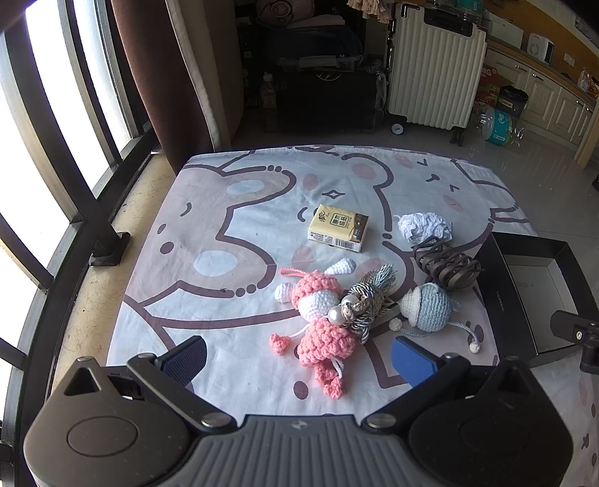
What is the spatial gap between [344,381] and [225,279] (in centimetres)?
19.3

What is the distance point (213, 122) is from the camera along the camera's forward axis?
49.7 centimetres

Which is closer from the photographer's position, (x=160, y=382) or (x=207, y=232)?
(x=160, y=382)

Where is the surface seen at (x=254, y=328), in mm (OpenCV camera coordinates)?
(-50, 63, 314)

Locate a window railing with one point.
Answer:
[56, 187]

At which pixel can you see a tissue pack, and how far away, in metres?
(338, 226), 0.366 metres

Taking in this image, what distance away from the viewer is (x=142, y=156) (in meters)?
0.538

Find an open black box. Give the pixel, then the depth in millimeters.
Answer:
[502,295], 278 millimeters

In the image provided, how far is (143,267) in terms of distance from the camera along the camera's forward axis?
0.383 metres

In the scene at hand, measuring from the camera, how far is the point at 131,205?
0.560 meters

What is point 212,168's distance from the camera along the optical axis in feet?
1.647

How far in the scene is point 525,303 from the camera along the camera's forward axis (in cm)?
31.3

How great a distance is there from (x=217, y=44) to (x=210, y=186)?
0.367 m

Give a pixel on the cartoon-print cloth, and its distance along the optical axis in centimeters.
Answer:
(224, 232), 40.6 centimeters

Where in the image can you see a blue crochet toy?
(429,305)

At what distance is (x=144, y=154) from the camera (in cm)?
54.5

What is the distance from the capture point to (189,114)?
0.463 meters

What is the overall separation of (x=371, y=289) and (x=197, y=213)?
30.9 centimetres

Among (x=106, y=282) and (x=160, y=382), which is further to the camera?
(x=106, y=282)

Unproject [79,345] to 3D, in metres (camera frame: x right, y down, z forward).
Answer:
(-0.370, 0.121, 0.354)

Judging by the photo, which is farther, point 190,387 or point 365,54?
point 365,54

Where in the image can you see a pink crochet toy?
(318, 318)

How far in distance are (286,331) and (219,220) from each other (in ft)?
0.713
